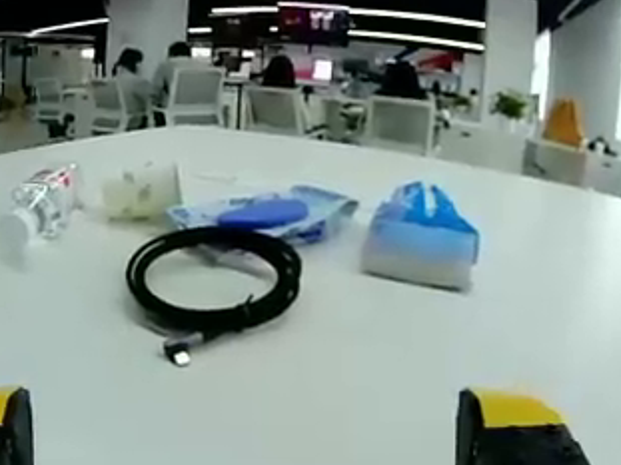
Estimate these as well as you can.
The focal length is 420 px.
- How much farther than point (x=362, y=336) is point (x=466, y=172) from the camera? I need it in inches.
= 27.0
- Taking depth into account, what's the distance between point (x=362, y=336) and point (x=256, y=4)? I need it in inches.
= 211.7
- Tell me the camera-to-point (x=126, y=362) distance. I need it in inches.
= 8.8
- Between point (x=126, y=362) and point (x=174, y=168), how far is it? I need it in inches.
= 10.0
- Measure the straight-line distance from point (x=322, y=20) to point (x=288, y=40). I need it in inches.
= 19.4
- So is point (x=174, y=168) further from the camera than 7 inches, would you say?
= yes
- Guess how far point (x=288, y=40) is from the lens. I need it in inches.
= 187.8
